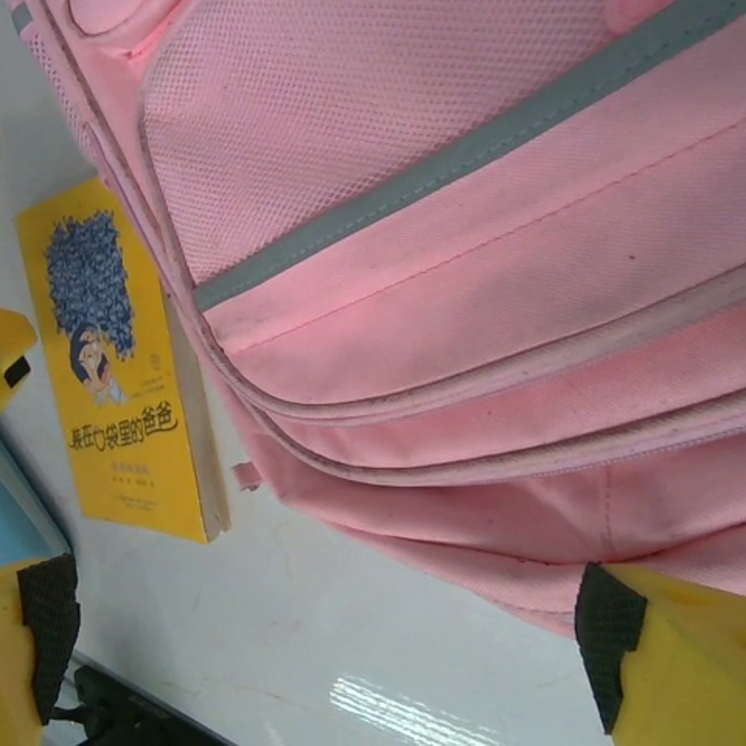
The sideways direction that takes the gripper away from the book @ 120,356 is right.
the on-screen vertical direction for getting the book @ 120,356 to the grey strip @ 689,22 is up
the depth move for the bag @ 485,249 to reach the book @ 120,356, relative to the camera, is farther
